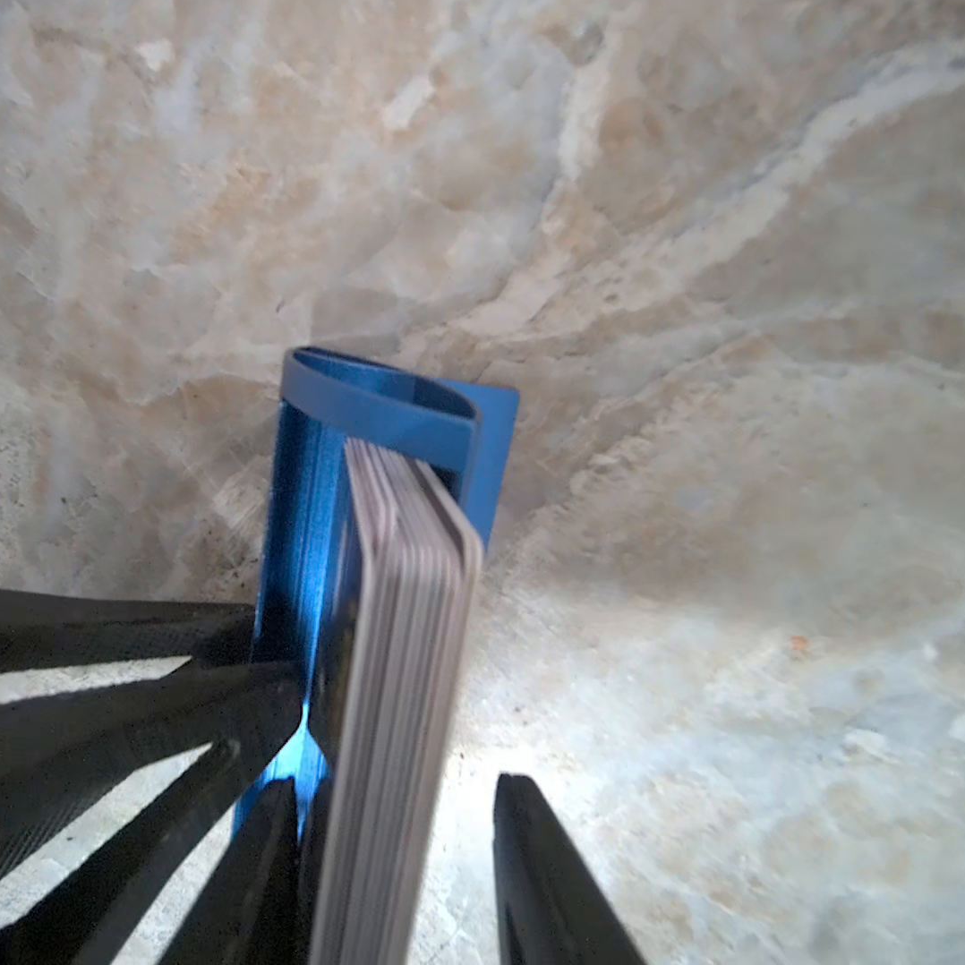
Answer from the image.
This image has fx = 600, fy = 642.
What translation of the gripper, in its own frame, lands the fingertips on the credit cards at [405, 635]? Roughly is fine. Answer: 0cm right; 4cm up; 1cm back.
